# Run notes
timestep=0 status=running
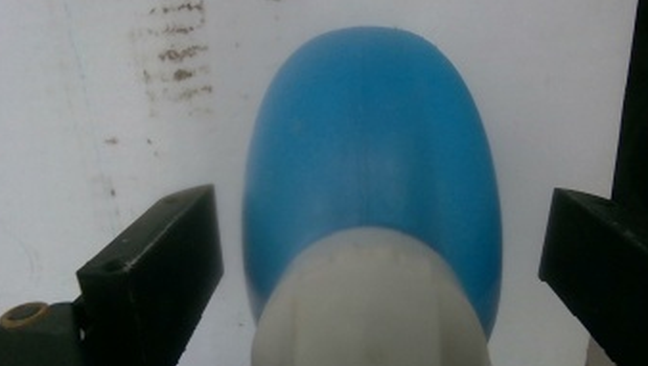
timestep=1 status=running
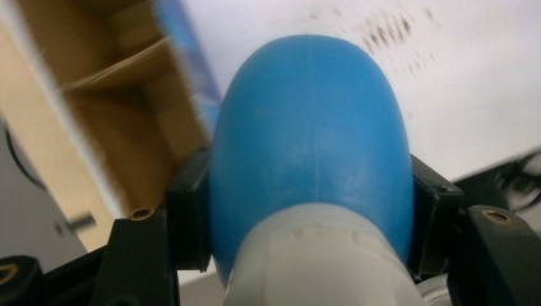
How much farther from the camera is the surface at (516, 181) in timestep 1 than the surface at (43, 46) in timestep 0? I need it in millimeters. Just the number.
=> 183
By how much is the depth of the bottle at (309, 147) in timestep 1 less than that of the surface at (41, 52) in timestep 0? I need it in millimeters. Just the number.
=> 174
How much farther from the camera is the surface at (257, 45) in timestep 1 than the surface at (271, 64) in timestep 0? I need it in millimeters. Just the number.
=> 133
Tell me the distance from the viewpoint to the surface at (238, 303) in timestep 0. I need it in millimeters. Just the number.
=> 269
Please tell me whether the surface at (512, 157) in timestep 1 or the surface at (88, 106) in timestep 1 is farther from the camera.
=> surface at (512, 157) in timestep 1
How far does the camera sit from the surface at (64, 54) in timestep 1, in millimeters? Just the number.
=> 235
